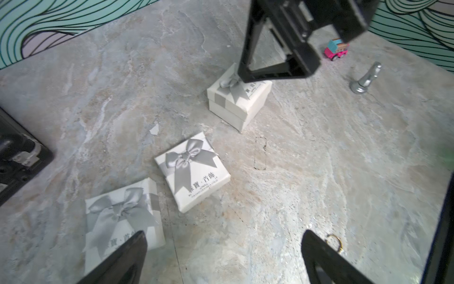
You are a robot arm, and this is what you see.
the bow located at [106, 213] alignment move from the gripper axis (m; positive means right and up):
(-0.128, -0.053)
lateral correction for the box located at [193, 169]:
left
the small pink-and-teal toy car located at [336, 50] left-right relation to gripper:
right
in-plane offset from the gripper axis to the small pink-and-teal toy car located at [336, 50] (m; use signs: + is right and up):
(0.242, 0.102)
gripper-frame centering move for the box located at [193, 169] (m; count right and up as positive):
(-0.040, -0.031)
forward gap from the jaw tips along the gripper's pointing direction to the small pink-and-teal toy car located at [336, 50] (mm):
328
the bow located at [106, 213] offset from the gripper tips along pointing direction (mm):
61
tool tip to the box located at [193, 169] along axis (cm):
10.7
